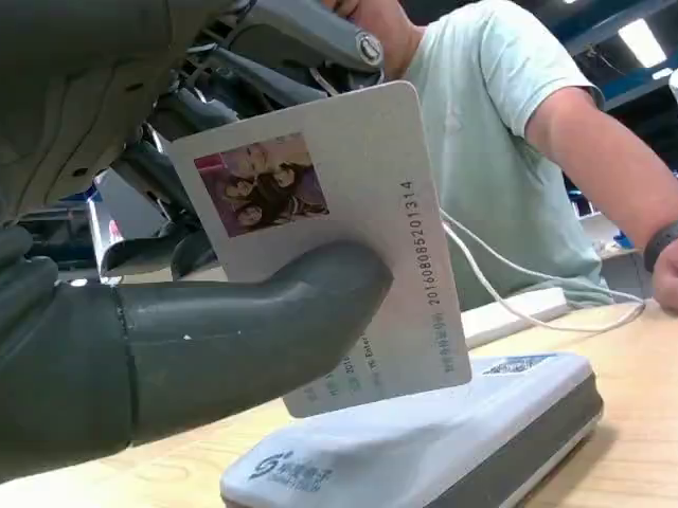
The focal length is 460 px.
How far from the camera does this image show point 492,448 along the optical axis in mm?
127

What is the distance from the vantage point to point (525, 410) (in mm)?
140

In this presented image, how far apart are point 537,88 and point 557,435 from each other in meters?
0.54

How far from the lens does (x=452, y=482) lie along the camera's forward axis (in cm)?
11.5

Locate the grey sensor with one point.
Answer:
(428, 446)

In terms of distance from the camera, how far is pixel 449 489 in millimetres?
113

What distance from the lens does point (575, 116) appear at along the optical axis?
528mm

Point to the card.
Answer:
(342,234)

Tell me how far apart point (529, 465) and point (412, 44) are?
716mm

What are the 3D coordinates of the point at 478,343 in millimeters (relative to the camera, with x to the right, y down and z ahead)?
(133, 86, 429)

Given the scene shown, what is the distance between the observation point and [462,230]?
0.69 meters

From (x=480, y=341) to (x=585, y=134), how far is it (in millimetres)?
275

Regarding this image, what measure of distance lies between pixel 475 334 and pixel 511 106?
351 mm

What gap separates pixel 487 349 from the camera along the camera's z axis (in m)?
0.40

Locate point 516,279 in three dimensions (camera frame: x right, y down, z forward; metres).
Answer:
(0.282, 0.041, 0.711)

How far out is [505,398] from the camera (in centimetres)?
14.6
